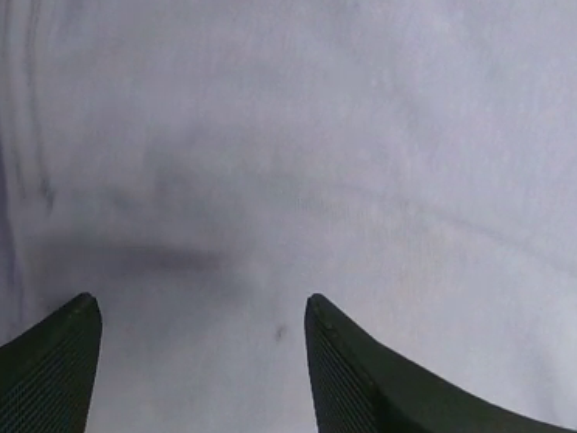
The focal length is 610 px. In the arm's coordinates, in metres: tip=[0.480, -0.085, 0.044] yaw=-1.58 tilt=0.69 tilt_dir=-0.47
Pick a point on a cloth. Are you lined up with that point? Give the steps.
Cloth: at (225, 95)
Where the gripper would land if it went straight down: (173, 278)
Offset right in the picture ≈ 0.015 m
Offset up in the picture ≈ 0.049 m
Picture right, in the arm's axes = (cos(yaw), sin(yaw)) = (cos(-1.58), sin(-1.58)) = (-0.009, -1.000)
Picture up, in the arm's axes = (-sin(yaw), cos(yaw)) = (1.000, -0.009)
Move = offset right * picture right + offset up * picture up = 0.015 * (-0.009, -1.000) + 0.049 * (1.000, -0.009) = (0.049, -0.015) m
Goal = tip + move = (0.480, -0.085) + (0.049, -0.015) = (0.529, -0.100) m
Distance to move = sqrt(0.049^2 + (-0.015)^2) = 0.051 m
Lined up (within 0.02 m)? 0.051 >= 0.02, so no
